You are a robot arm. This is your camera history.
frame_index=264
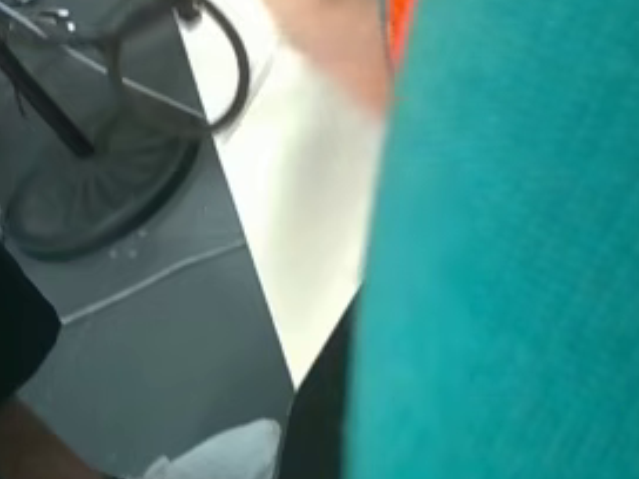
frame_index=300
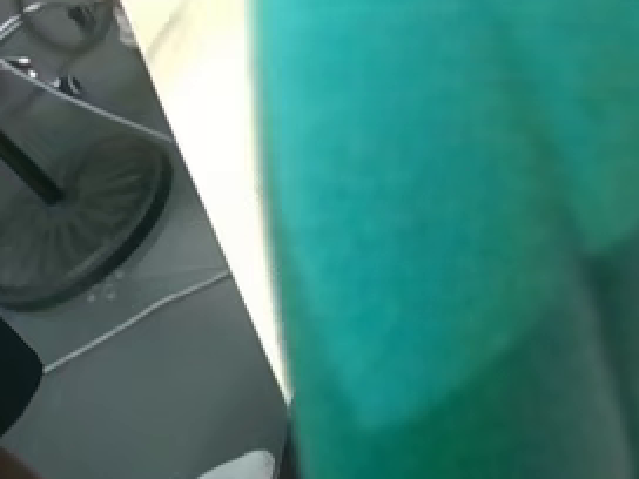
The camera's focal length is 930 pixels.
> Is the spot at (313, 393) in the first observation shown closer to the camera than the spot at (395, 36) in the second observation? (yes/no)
no
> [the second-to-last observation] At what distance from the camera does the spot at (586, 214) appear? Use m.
roughly 0.052m
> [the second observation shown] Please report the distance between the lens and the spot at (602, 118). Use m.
roughly 0.051m
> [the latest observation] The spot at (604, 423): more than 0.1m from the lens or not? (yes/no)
no
